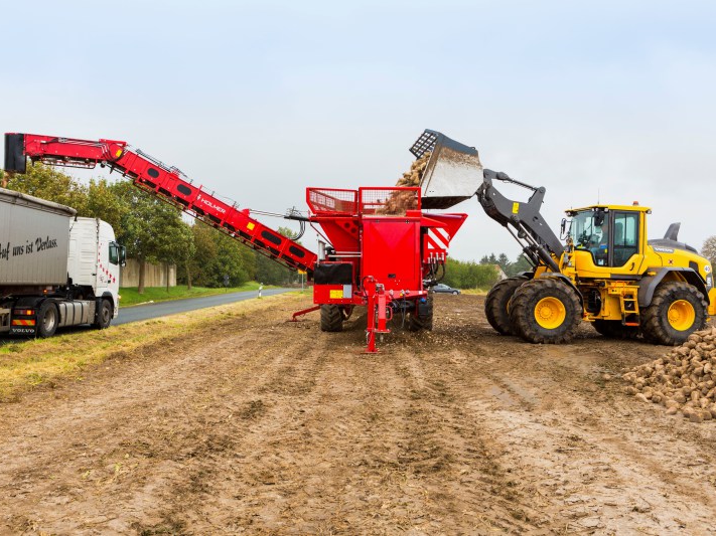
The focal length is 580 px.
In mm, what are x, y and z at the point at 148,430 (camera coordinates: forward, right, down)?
(5456, -1953, 1521)

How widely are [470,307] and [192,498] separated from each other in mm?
26080

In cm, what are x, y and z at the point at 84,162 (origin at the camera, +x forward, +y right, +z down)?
(1694, -792, -306)

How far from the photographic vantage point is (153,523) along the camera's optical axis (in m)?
3.47

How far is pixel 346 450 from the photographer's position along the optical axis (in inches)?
196

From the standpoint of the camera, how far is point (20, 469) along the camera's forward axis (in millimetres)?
4450

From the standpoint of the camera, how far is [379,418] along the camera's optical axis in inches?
239

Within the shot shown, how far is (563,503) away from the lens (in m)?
3.87

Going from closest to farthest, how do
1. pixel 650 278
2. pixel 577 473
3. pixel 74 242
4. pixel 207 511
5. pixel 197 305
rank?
pixel 207 511 < pixel 577 473 < pixel 650 278 < pixel 74 242 < pixel 197 305

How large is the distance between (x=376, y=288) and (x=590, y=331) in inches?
300

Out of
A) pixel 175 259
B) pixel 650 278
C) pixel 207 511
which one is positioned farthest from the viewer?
pixel 175 259

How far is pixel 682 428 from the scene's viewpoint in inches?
231

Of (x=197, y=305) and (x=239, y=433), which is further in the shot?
(x=197, y=305)

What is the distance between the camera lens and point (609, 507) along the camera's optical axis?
3.79 metres

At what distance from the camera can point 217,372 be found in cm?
883

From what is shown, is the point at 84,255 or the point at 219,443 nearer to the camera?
the point at 219,443

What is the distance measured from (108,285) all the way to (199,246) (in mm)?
36876

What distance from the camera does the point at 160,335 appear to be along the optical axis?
14759 mm

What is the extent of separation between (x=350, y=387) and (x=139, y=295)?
32753 millimetres

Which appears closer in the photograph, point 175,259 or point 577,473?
point 577,473

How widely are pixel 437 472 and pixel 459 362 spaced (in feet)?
18.9

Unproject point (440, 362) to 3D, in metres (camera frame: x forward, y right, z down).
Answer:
(10.04, 1.42, 1.63)

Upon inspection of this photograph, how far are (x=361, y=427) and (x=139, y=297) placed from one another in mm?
33668
